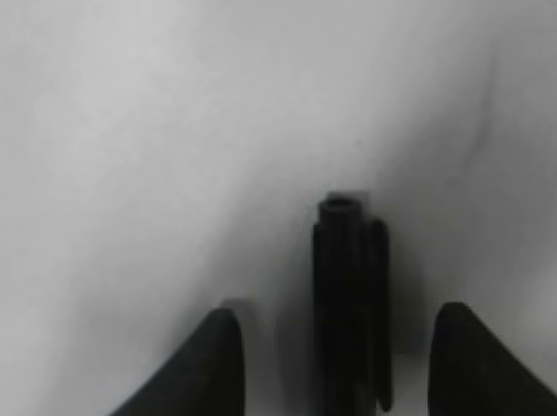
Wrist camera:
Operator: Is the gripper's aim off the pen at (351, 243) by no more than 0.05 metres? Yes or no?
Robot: yes
